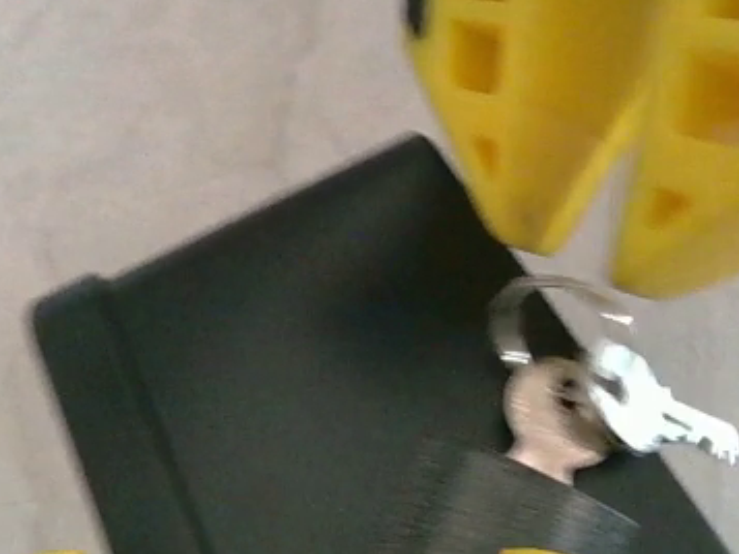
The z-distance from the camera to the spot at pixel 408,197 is 15 centimeters.
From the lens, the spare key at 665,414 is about 13 centimeters away.
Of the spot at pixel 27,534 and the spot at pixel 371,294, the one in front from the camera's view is the spot at pixel 371,294.
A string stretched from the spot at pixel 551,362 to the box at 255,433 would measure 5 centimeters.
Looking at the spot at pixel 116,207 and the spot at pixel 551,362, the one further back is the spot at pixel 116,207.
